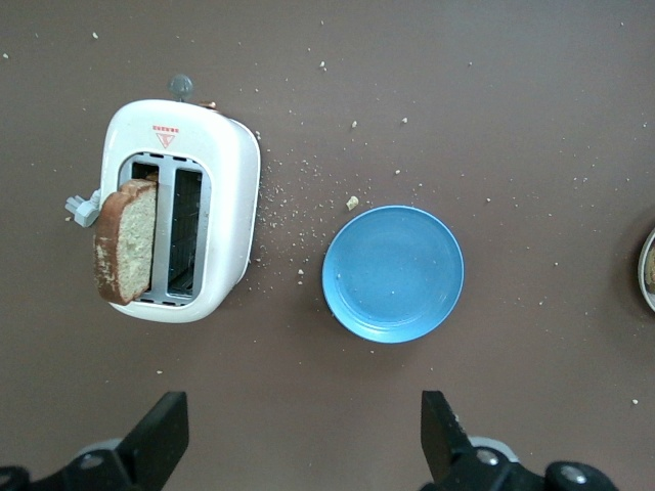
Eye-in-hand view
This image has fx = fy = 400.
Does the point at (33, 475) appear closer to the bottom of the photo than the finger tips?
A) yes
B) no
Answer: A
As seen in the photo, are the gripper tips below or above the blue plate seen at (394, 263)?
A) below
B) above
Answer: A
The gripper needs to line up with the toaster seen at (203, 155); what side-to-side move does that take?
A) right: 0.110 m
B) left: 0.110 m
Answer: B
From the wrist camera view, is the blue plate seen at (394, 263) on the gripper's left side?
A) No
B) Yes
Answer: A
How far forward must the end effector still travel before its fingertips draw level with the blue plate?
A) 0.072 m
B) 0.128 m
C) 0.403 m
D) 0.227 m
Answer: C
